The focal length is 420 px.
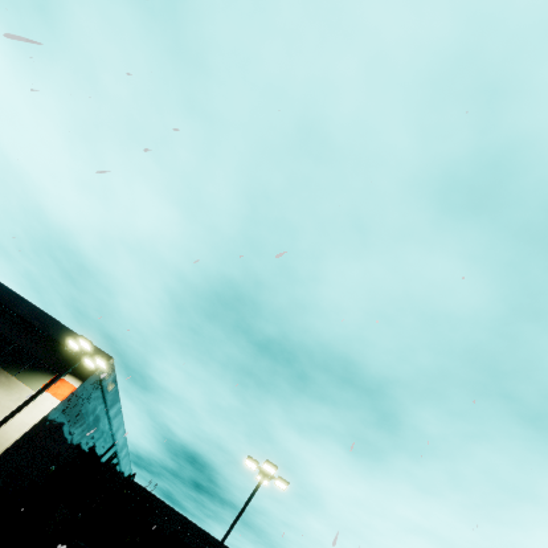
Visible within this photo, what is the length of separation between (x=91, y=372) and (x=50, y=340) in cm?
324

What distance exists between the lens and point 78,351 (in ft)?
76.6

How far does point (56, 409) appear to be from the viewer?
22.5 m

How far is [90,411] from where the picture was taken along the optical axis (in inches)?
1036

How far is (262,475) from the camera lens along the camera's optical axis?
65.3 feet

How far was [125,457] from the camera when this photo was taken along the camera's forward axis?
3495 cm

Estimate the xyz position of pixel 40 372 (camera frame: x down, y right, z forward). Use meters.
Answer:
(5.65, -12.44, 23.81)

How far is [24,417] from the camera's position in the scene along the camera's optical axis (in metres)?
21.7

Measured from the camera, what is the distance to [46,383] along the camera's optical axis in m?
21.4

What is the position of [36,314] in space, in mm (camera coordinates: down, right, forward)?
(2700, -13472, 25861)

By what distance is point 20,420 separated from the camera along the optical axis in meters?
21.5

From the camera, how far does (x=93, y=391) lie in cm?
2535

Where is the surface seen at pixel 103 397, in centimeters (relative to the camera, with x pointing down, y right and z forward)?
(798, -1035, 2665)
